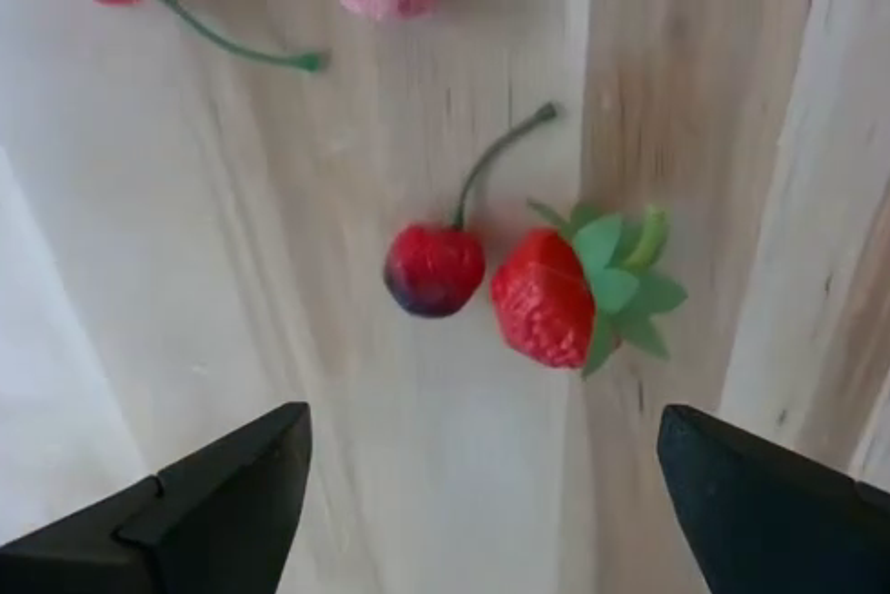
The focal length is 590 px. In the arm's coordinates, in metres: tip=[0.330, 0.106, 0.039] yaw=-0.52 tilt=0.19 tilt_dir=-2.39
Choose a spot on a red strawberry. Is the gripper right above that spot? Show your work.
Red strawberry: pixel (551, 298)
Spot straight below the gripper: (497, 335)
Error right in the picture ≈ 0.011 m
Error up in the picture ≈ 0.012 m
Picture right, in the arm's axes = (cos(yaw), sin(yaw)) = (cos(-0.52), sin(-0.52)) = (0.868, -0.497)
Picture up, in the arm's axes = (-sin(yaw), cos(yaw)) = (0.497, 0.868)
Move = error right * picture right + error up * picture up = 0.011 * (0.868, -0.497) + 0.012 * (0.497, 0.868) = (0.016, 0.005) m
New position = tip + move = (0.330, 0.106) + (0.016, 0.005) = (0.346, 0.111) m
Length of the move = sqrt(0.016^2 + 0.005^2) = 0.017 m
Lined up (within 0.02 m)? 0.017 < 0.02, so yes
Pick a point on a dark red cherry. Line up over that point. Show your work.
Dark red cherry: pixel (436, 269)
Spot straight below the gripper: (497, 335)
Error right in the picture ≈ -0.015 m
Error up in the picture ≈ 0.016 m
Picture right, in the arm's axes = (cos(yaw), sin(yaw)) = (cos(-0.52), sin(-0.52)) = (0.868, -0.497)
Picture up, in the arm's axes = (-sin(yaw), cos(yaw)) = (0.497, 0.868)
Move = error right * picture right + error up * picture up = -0.015 * (0.868, -0.497) + 0.016 * (0.497, 0.868) = (-0.005, 0.021) m
New position = tip + move = (0.330, 0.106) + (-0.005, 0.021) = (0.325, 0.127) m
Length of the move = sqrt((-0.005)^2 + 0.021^2) = 0.022 m
Lined up already (within 0.02 m)? 0.022 >= 0.02, so no
